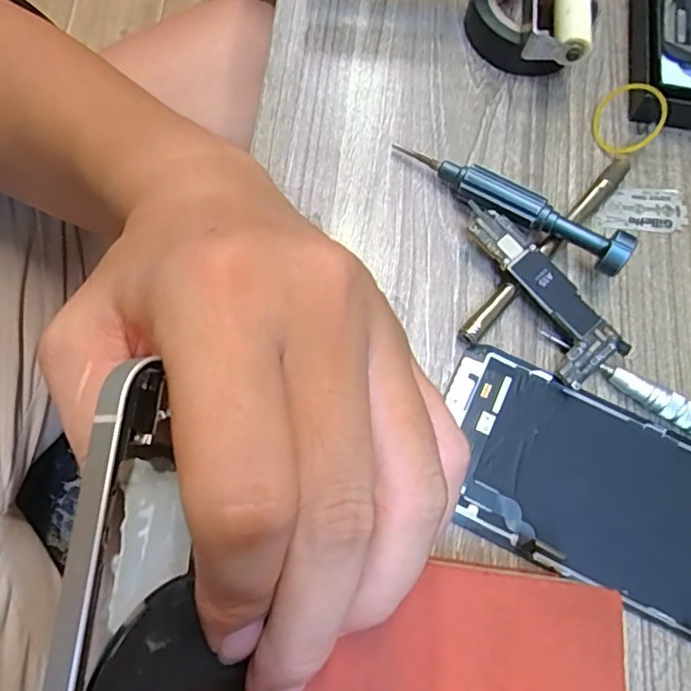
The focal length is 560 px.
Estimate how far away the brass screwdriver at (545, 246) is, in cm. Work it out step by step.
Edge pixels: (630, 158), (463, 342)
Actual size across the view ≈ 10.4 cm
Size in the image = √((630 − 463)² + (342 − 158)²) = 248 px
Distance = focal length × actual size ÷ size in the image = 560 × 10.4 ÷ 248 = 23.5 cm
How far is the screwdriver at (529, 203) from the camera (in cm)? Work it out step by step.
Edge pixels: (395, 145), (628, 261)
Actual size across the view ≈ 10.8 cm
Size in the image = √((628 − 395)² + (261 − 145)²) = 260 px
Distance = focal length × actual size ÷ size in the image = 560 × 10.8 ÷ 260 = 23.3 cm
